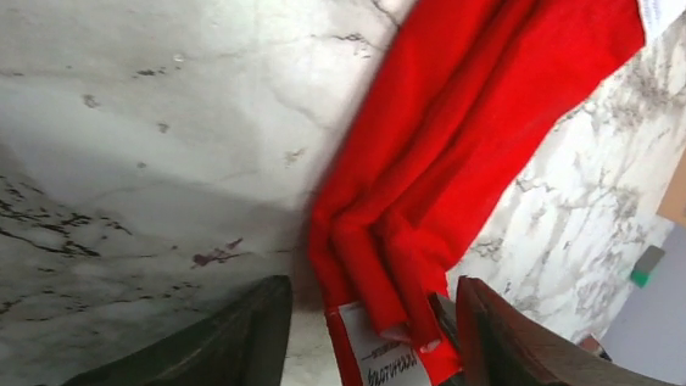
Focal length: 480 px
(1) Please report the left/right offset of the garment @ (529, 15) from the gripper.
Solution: Right 1.9 inches.
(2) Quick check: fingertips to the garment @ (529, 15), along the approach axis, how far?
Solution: 2.5 inches.
